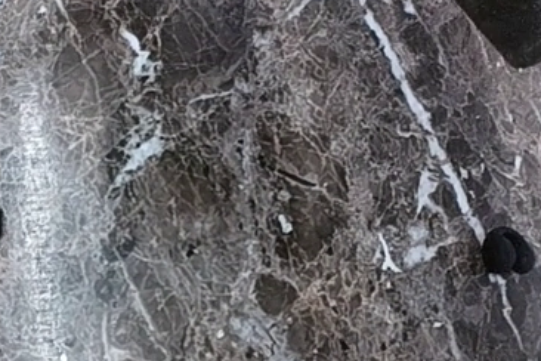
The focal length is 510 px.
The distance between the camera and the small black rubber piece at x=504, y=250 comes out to twenty centimetres.
